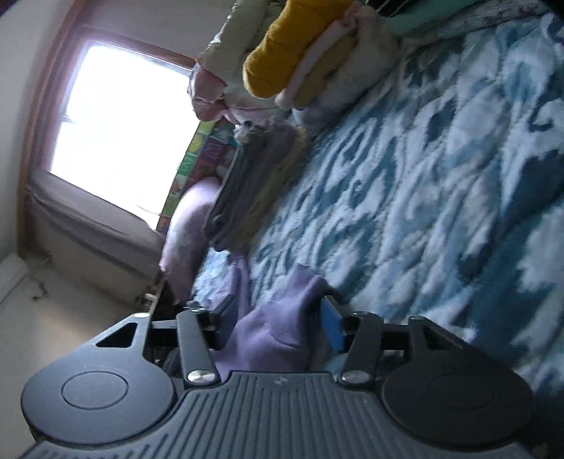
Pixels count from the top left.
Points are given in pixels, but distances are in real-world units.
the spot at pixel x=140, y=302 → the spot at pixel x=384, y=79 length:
238.4 cm.
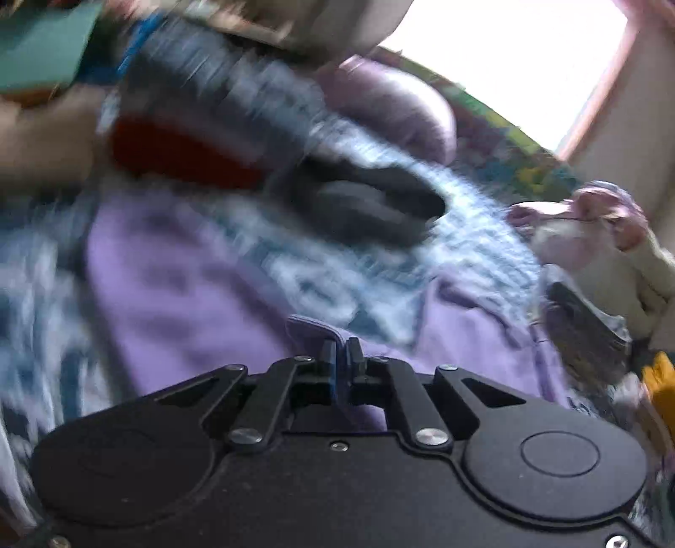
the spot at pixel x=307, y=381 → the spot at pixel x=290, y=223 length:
27.5 cm.
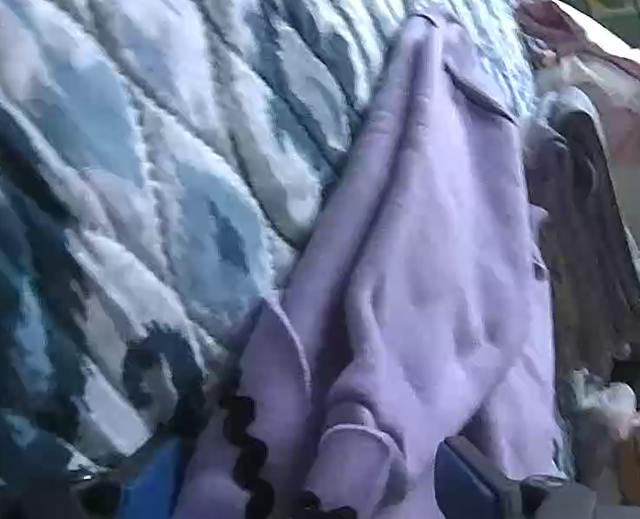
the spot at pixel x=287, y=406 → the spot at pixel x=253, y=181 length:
7.0 cm.
